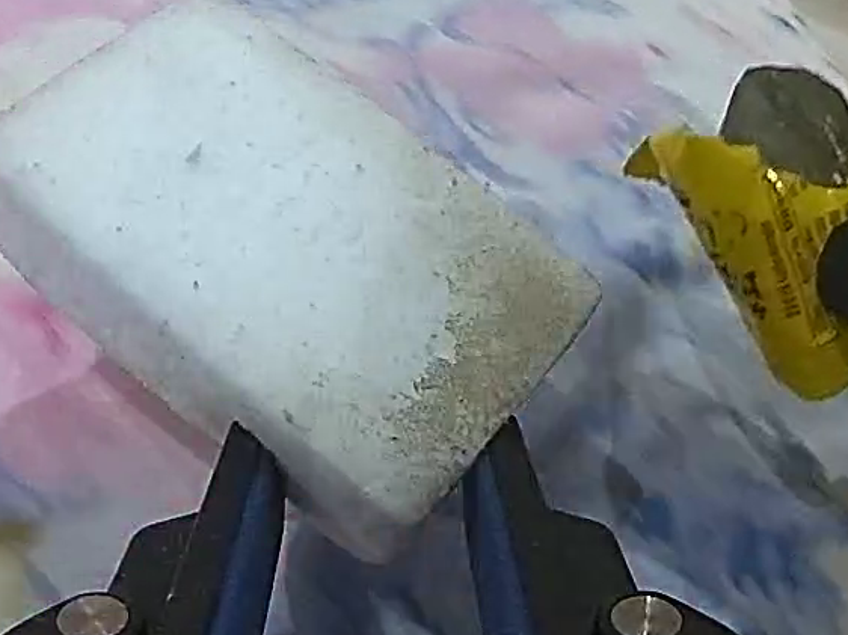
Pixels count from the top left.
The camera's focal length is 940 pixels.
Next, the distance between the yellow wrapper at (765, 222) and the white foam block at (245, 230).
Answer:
approximately 8.8 cm
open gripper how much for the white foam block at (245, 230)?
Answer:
approximately 4.9 cm
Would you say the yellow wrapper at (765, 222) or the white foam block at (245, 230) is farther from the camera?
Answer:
the yellow wrapper
